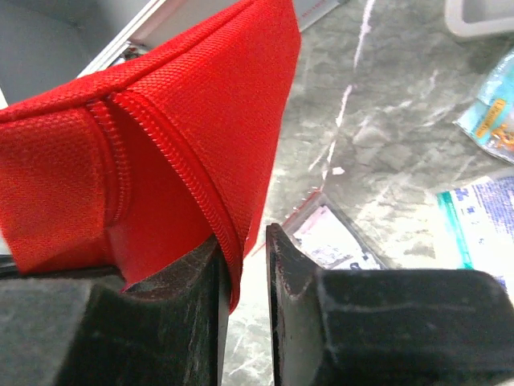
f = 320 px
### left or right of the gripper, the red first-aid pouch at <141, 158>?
left

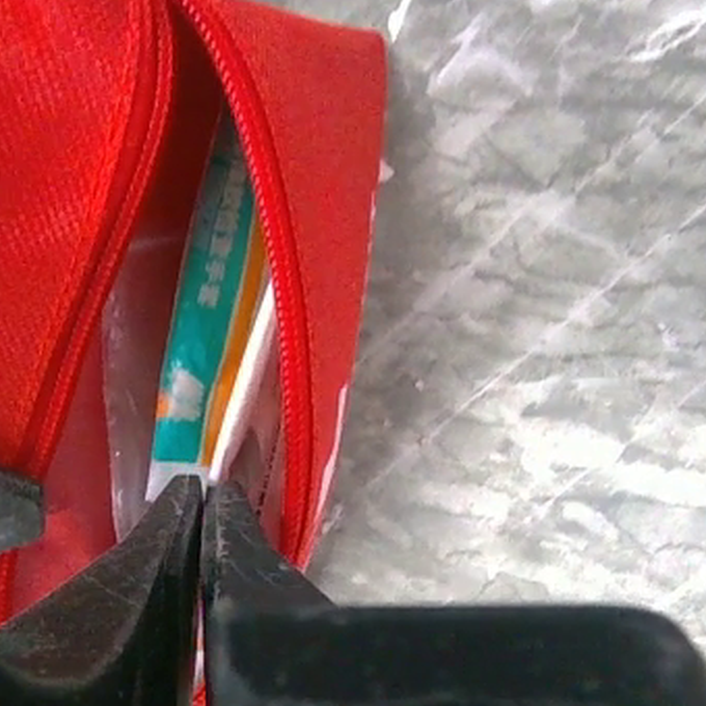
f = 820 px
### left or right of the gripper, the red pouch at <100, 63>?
left

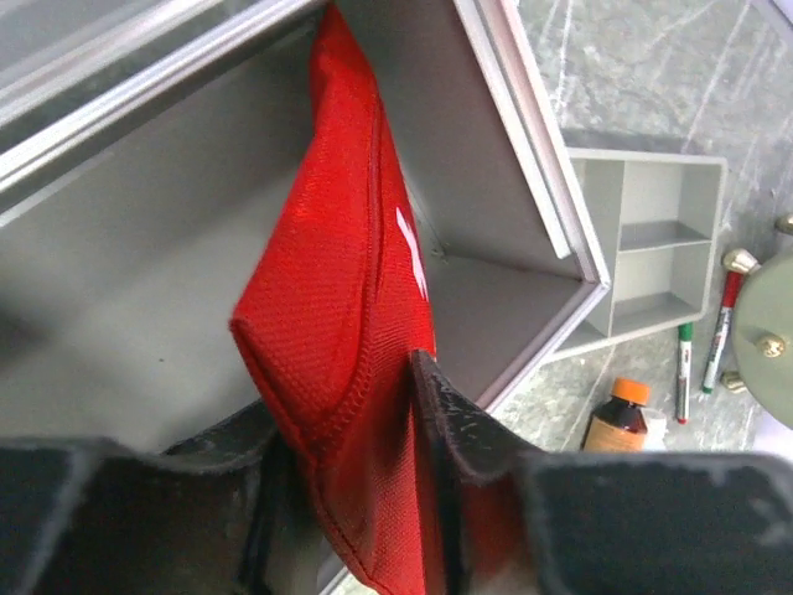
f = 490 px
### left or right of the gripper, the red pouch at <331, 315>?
left

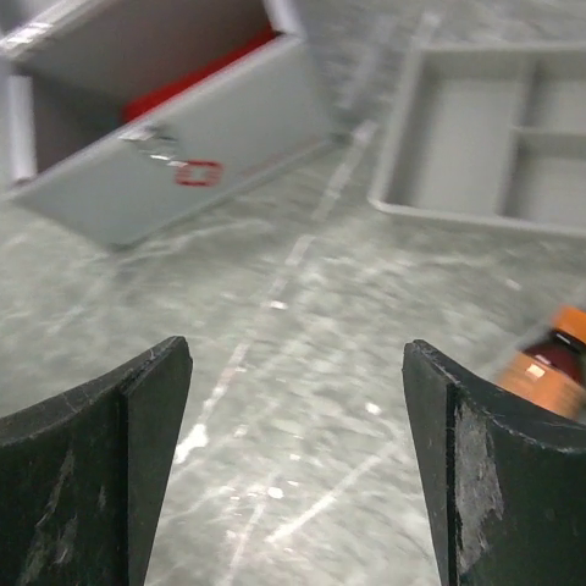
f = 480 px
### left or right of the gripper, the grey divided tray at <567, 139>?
right

